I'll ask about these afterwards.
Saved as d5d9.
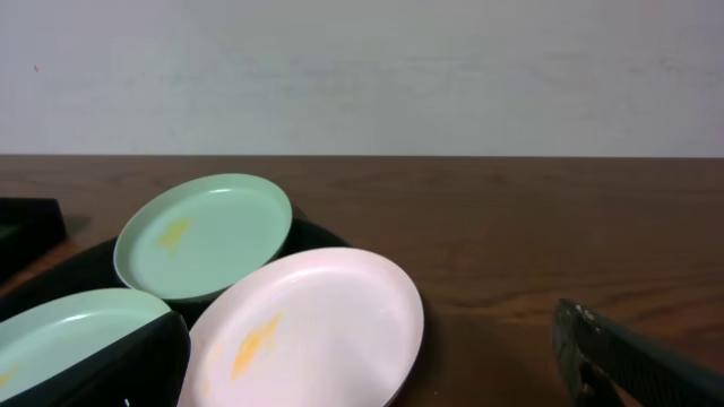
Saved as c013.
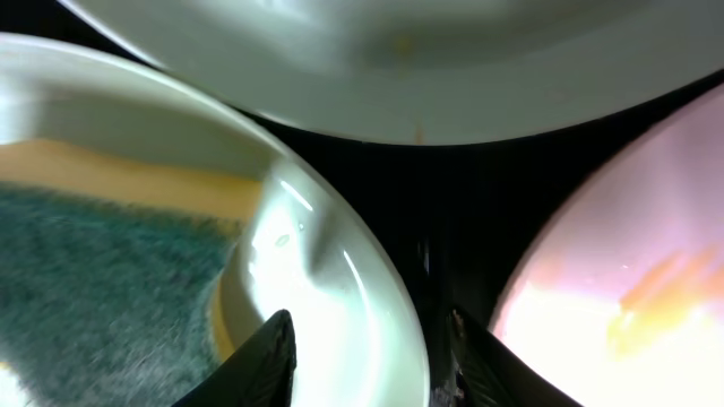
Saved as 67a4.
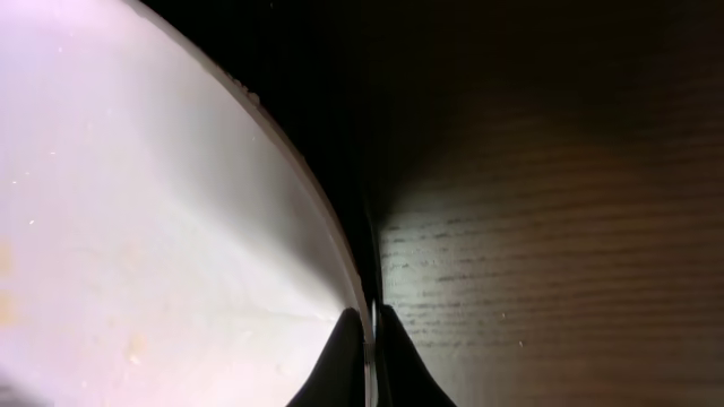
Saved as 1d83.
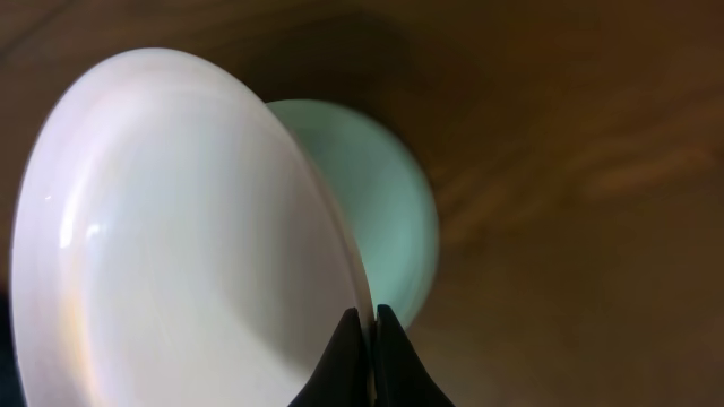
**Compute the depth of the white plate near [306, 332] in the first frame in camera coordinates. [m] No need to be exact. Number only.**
0.29

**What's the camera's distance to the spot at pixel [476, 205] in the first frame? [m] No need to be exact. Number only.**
0.46

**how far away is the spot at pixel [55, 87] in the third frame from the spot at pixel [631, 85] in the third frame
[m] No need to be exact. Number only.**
0.15

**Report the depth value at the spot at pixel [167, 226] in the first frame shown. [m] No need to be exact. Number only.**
0.41

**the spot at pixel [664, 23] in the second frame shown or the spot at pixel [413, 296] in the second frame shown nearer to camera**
spot at pixel [664, 23] in the second frame shown

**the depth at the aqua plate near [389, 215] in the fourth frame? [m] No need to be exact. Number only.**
0.26

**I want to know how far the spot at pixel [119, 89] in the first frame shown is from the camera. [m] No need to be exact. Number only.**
0.63

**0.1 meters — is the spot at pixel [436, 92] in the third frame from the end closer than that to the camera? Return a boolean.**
true

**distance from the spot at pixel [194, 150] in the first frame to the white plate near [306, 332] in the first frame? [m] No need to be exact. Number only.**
0.50

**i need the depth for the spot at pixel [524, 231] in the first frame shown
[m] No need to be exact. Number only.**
0.41

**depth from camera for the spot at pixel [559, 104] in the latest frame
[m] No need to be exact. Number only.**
0.27

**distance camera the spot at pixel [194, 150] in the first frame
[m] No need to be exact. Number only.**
0.67

